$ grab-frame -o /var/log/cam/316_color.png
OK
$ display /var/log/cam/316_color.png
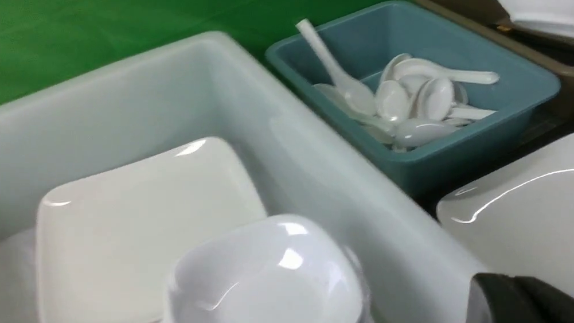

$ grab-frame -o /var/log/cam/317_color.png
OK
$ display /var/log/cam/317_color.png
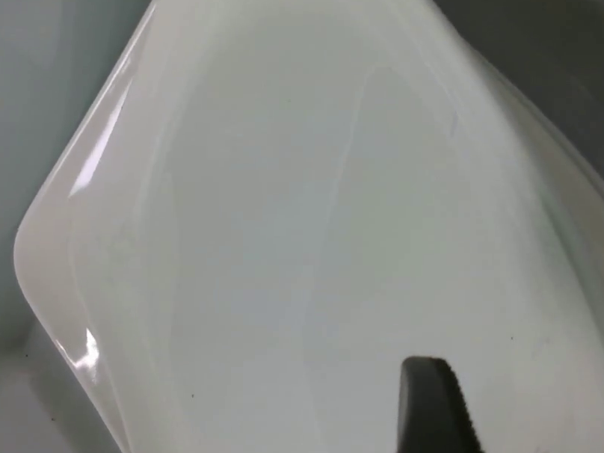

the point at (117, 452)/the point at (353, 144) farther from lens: point at (117, 452)
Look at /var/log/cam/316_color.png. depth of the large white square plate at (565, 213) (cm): 50.6
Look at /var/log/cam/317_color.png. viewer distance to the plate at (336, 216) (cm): 26.5
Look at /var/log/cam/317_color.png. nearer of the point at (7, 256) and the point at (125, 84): point at (125, 84)
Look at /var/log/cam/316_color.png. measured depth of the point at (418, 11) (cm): 71.6
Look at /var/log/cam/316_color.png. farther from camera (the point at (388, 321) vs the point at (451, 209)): point at (451, 209)
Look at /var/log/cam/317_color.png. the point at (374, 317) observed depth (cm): 26.0
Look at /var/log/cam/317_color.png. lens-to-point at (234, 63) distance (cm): 27.4
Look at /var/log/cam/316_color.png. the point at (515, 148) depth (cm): 58.3
